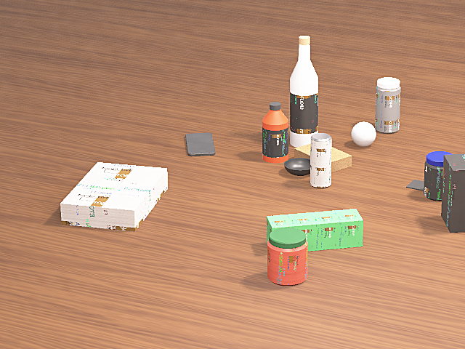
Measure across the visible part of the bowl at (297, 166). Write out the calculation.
True size ≈ 6.8 cm
Opposite edges: (284, 166), (309, 166)
Apparent size = 309 - 284 = 25 px
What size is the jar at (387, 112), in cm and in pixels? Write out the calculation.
True size ≈ 15.4 cm
Opposite edges: (387, 133), (388, 77)
Apparent size = sqrt((388 - 387)^2 + (133 - 77)^2) = 56 px
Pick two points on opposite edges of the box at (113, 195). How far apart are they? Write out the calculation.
True size ≈ 22.3 cm
Opposite edges: (70, 192), (158, 200)
Apparent size = sqrt((158 - 70)^2 + (200 - 192)^2) = 88 px
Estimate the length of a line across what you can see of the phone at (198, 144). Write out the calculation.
True size ≈ 7.3 cm
Opposite edges: (186, 144), (213, 144)
Apparent size = 213 - 186 = 27 px
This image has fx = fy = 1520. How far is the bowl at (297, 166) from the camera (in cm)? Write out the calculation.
Depth = focal length * true size / apparent size = 1520 * 6.8 / 25 = 413.4 cm
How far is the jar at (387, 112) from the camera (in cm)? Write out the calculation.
Depth = focal length * true size / apparent size = 1520 * 15.4 / 56 = 418.0 cm
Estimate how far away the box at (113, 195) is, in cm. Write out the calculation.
Depth = focal length * true size / apparent size = 1520 * 22.3 / 88 = 385.2 cm
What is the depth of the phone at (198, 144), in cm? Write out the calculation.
Depth = focal length * true size / apparent size = 1520 * 7.3 / 27 = 411.0 cm
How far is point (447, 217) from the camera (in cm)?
360.8
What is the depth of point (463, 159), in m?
3.584
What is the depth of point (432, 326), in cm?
316.3
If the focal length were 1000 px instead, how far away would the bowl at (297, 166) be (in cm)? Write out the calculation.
Depth = focal length * true size / apparent size = 1000 * 6.8 / 25 = 272.0 cm
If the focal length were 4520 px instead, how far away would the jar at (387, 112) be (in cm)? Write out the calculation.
Depth = focal length * true size / apparent size = 4520 * 15.4 / 56 = 1243.0 cm
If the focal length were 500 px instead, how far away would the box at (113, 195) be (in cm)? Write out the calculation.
Depth = focal length * true size / apparent size = 500 * 22.3 / 88 = 126.7 cm
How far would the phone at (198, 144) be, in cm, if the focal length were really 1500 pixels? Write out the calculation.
Depth = focal length * true size / apparent size = 1500 * 7.3 / 27 = 405.6 cm
